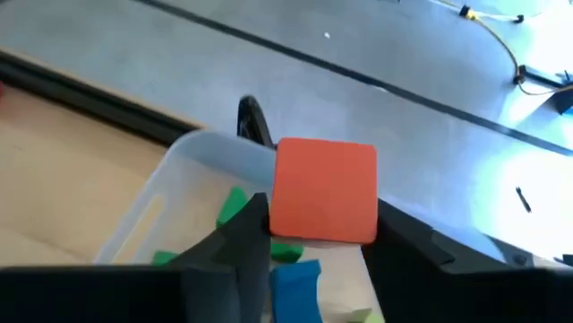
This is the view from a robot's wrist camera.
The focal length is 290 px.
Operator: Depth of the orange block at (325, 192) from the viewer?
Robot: It's about 8.7cm away.
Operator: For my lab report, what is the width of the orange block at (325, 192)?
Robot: I'd put it at 3.0cm.
